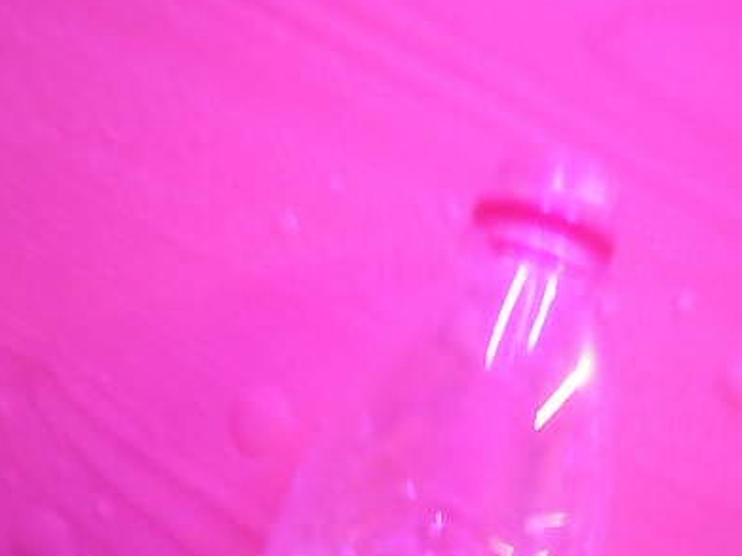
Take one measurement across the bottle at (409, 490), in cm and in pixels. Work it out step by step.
Real size ≈ 7.4 cm
Endpoints: (308, 458), (596, 551)
Size in pixels = √((596 − 308)² + (551 − 458)²) = 303 px
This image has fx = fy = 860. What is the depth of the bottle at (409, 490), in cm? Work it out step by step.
Distance = focal length × real size ÷ size in pixels = 860 × 7.4 ÷ 303 = 21.0 cm
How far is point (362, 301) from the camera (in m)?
0.22
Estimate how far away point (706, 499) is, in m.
0.21
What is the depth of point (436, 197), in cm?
22.1
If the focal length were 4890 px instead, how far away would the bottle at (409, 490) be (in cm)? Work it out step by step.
Distance = focal length × real size ÷ size in pixels = 4890 × 7.4 ÷ 303 = 119.4 cm
